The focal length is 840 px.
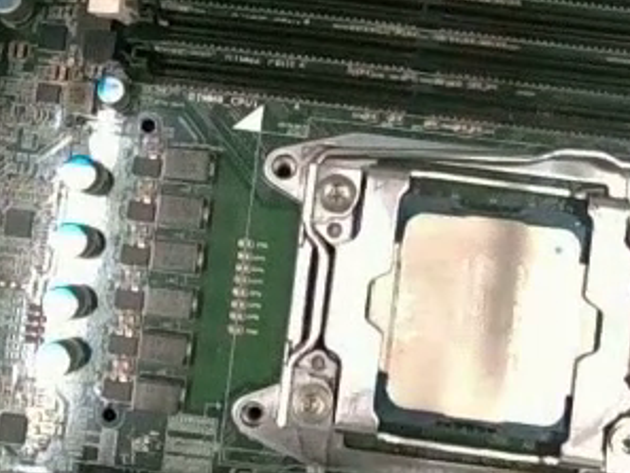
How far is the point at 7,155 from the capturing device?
193mm

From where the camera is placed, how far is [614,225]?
188 millimetres

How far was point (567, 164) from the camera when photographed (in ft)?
0.63

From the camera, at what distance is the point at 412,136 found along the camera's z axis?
0.19 meters

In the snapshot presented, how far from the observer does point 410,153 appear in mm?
192

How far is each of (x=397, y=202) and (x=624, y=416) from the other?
2.68 inches

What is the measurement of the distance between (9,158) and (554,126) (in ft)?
0.41

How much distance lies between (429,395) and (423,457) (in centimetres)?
1.5

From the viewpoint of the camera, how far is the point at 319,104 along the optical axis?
0.19m

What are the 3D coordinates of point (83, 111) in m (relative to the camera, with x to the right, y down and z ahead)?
(-0.053, -0.029, 0.191)

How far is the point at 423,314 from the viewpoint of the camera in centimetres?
18.6

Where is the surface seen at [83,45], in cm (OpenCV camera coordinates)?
(-5.4, -4.5, 19.3)

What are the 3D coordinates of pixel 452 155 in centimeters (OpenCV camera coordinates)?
(3.1, -1.8, 19.3)

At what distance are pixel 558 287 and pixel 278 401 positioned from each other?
0.07 m

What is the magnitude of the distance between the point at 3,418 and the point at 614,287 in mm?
140

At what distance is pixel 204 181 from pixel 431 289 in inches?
2.21

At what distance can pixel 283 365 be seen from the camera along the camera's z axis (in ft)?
0.63

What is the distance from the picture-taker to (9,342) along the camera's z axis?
0.19 m
